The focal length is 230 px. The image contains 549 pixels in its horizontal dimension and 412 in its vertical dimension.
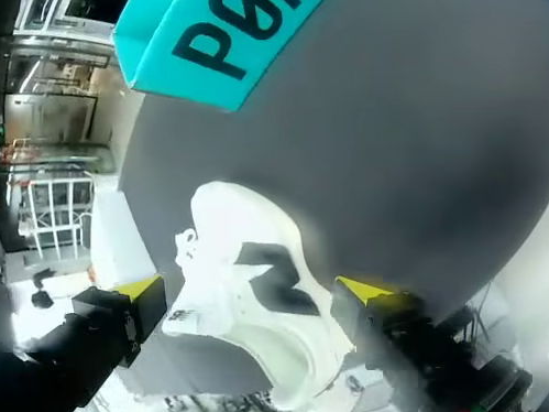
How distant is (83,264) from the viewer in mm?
3577

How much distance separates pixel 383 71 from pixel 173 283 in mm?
538

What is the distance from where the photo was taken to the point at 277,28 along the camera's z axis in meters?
0.219

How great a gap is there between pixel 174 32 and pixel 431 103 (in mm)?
255

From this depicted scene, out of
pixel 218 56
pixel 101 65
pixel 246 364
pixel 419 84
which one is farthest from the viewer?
pixel 101 65

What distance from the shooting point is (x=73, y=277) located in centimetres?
326.2

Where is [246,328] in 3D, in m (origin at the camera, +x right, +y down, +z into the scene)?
(-0.022, 0.109, 0.184)

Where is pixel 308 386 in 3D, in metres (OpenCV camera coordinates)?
(0.038, 0.174, 0.174)

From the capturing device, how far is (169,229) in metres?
0.442

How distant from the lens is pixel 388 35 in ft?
0.584

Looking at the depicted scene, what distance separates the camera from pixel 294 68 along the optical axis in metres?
0.249

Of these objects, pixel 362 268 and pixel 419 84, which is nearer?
pixel 419 84

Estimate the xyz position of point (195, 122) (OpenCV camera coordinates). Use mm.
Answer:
(-134, -143, 364)

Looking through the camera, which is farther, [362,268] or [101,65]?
[101,65]

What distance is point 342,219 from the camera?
23.8cm

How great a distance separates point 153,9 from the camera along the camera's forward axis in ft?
0.928

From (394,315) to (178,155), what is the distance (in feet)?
1.379

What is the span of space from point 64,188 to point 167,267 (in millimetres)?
3842

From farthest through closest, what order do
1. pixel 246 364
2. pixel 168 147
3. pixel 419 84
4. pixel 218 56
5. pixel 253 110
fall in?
pixel 168 147 → pixel 246 364 → pixel 253 110 → pixel 218 56 → pixel 419 84

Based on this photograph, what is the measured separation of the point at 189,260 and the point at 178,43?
225 mm

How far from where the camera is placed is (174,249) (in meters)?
0.440

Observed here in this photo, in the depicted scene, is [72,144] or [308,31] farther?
[72,144]

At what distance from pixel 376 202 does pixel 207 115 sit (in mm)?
284
